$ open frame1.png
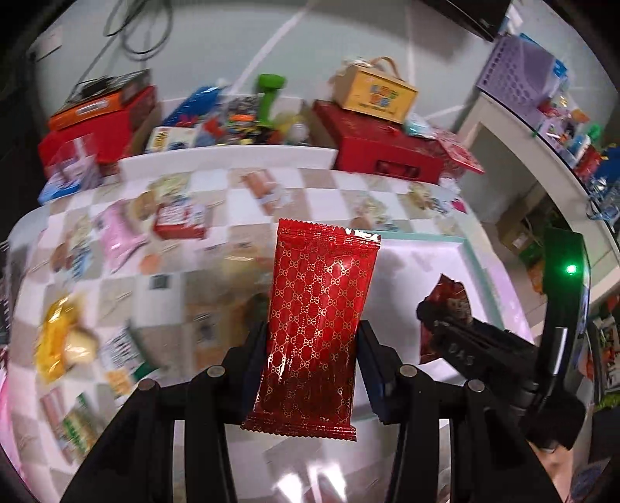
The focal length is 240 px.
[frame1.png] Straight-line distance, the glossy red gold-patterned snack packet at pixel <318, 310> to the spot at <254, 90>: 65.5 cm.
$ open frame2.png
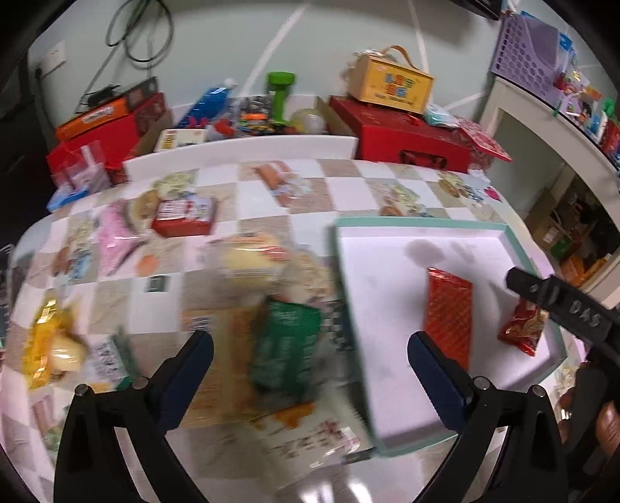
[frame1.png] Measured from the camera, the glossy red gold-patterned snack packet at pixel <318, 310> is 10.5 cm away.
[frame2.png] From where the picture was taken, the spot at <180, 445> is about 12.8 cm away.
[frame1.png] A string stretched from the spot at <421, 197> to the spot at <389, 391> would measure 46.5 cm.
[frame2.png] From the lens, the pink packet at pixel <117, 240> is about 19.8 cm away.
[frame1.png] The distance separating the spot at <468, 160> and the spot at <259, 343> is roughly 79.3 cm.
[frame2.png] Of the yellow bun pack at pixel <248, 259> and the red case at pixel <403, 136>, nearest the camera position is the yellow bun pack.
